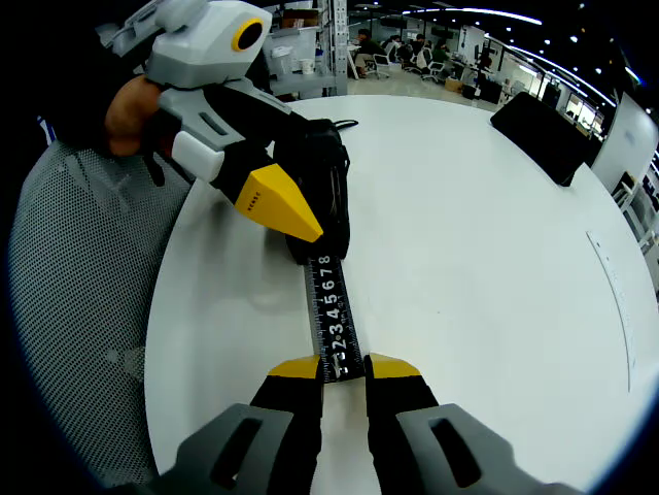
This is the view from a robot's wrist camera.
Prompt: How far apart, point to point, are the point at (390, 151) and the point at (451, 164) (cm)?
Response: 8.2

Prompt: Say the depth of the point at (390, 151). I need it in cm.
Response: 25.3

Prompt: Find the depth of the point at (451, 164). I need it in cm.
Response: 23.9

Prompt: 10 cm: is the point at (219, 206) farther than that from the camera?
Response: Yes.

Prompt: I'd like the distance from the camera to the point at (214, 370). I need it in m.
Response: 0.119

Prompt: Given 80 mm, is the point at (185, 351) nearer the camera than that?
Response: No.

